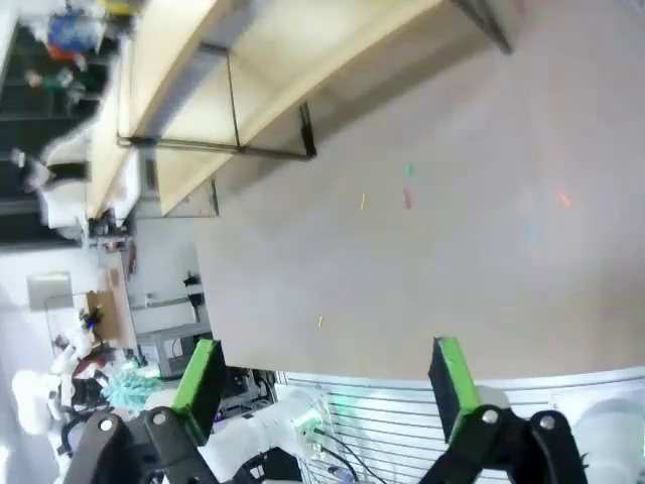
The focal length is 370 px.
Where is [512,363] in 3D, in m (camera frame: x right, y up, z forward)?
(0.255, -0.154, 0.430)

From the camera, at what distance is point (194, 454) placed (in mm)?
82

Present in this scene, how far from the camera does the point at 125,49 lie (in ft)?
1.52

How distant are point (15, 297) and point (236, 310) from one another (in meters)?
4.53

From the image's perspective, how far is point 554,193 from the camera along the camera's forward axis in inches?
14.71

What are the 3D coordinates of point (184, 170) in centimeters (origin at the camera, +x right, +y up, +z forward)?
(-29.8, 16.8, 73.8)

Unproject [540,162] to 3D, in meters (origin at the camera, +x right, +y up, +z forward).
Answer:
(0.266, 0.105, 0.383)

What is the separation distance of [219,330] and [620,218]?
99.6cm

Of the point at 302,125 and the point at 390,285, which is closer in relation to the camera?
the point at 390,285

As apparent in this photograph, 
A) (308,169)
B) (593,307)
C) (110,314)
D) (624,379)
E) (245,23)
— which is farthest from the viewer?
(110,314)

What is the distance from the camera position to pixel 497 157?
0.42 meters

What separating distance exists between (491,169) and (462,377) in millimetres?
395

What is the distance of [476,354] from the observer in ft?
1.54

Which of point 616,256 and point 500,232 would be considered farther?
point 500,232

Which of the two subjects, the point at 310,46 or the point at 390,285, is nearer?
the point at 310,46

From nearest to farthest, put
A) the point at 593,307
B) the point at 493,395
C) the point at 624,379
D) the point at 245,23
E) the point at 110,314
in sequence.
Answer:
1. the point at 493,395
2. the point at 593,307
3. the point at 624,379
4. the point at 245,23
5. the point at 110,314

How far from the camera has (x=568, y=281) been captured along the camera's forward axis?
0.37 m

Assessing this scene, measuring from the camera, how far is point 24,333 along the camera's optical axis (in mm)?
3498

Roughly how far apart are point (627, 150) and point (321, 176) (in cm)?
50.4

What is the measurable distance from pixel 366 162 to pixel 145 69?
0.37 metres

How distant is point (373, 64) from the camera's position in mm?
552

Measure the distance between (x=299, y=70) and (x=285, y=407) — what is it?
82.4 cm

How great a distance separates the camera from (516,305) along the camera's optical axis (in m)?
0.42
